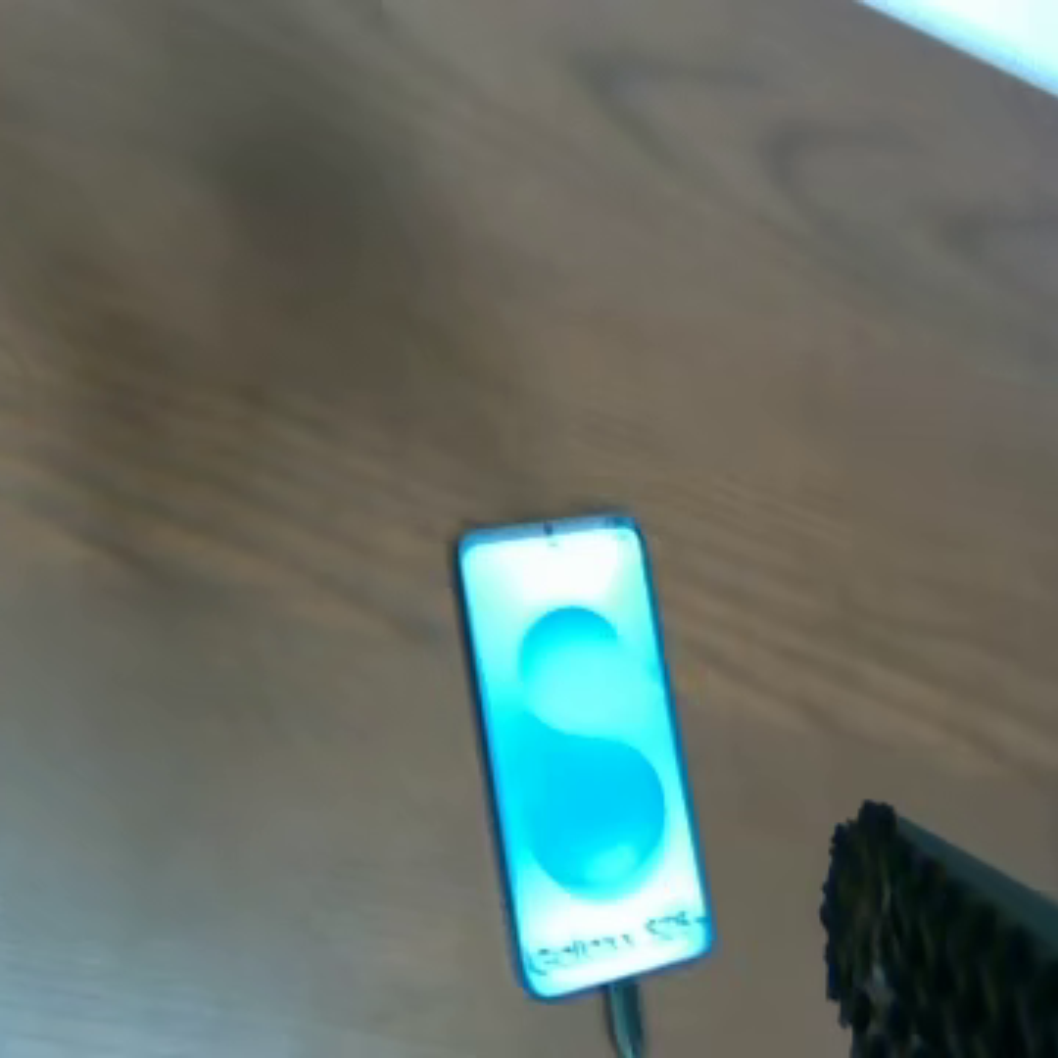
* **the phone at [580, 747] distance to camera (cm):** 33
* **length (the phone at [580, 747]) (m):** 0.16
